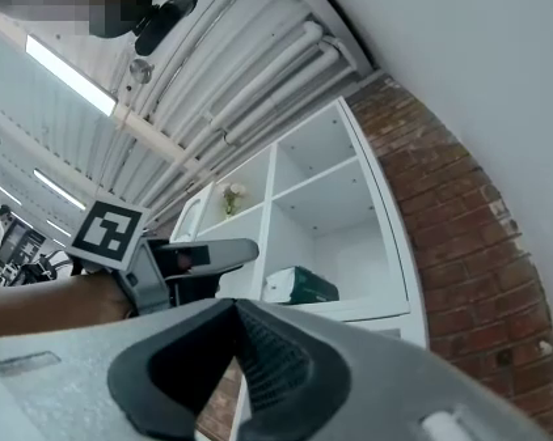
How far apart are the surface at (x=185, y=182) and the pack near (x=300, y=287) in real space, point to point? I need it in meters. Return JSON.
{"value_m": 2.05}
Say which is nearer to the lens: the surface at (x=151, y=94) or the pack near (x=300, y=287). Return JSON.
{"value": "pack near (x=300, y=287)"}
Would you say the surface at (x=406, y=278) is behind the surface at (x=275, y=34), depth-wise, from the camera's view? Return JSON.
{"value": false}
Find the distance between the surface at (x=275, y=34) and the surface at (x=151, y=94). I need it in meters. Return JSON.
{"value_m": 1.32}
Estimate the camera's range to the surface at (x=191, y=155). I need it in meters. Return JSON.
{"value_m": 1.73}
